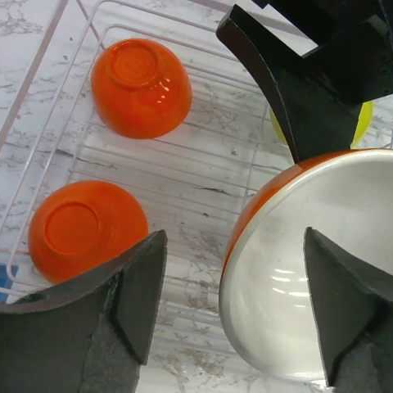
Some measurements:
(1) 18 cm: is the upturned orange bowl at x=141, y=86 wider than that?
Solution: Nope
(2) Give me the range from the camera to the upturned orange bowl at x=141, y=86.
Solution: It's roughly 30.8 cm from the lens.
